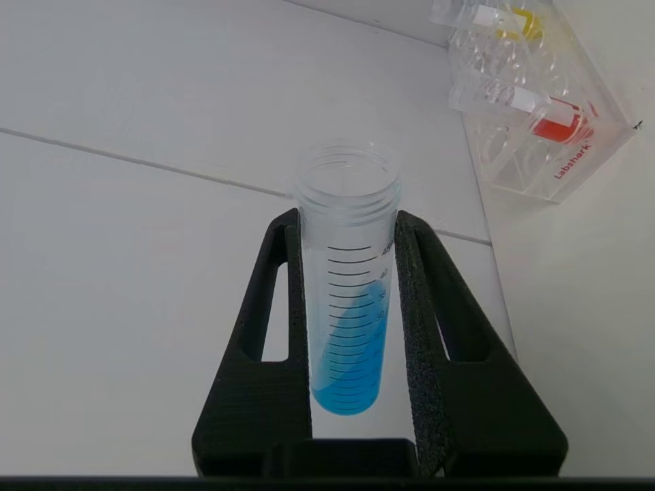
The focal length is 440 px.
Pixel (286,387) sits 7.6 centimeters from the camera.
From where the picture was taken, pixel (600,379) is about 32.6 centimeters away.
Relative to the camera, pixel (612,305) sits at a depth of 32.7 centimeters.
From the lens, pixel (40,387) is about 27.6 centimeters away.
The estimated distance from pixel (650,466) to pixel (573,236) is 17.3 centimeters.
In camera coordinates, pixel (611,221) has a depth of 33.6 centimeters.
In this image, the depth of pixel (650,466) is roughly 27.8 centimeters.
